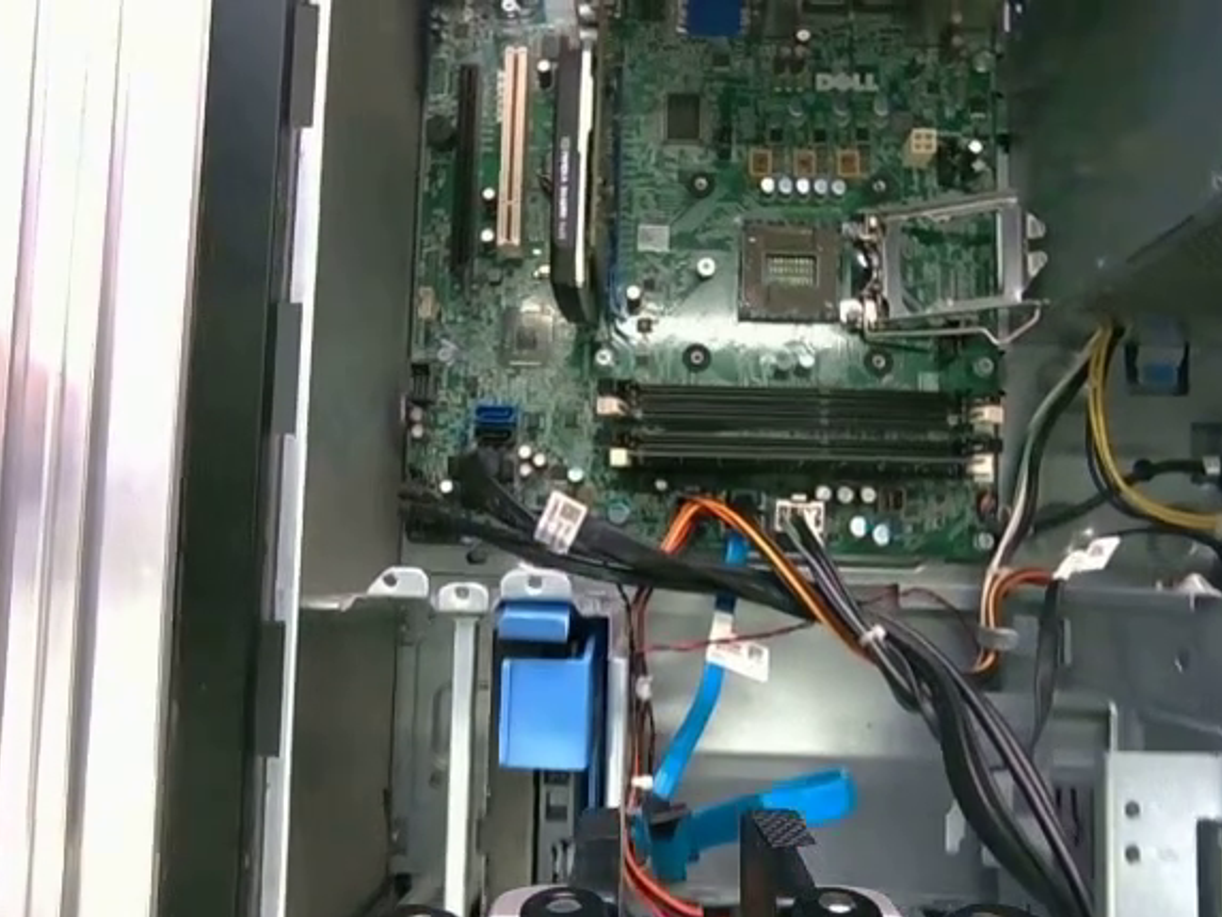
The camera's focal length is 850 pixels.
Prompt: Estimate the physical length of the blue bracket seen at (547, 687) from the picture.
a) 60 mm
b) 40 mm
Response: b

